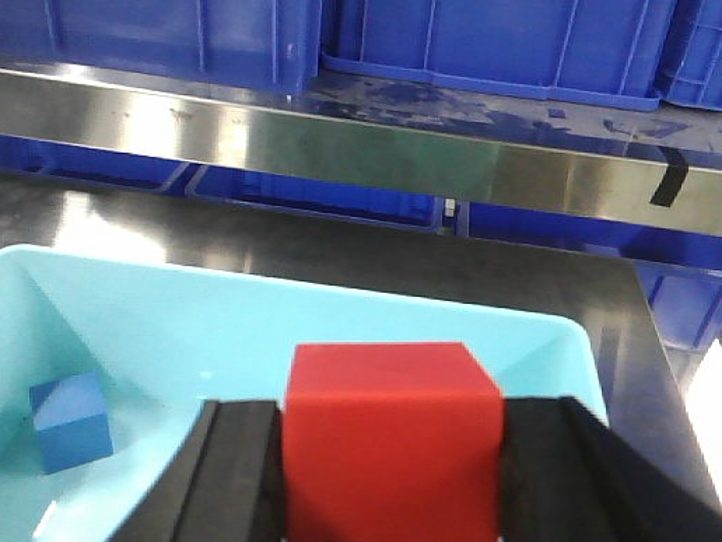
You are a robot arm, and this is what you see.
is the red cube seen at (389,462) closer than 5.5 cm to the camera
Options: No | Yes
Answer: No
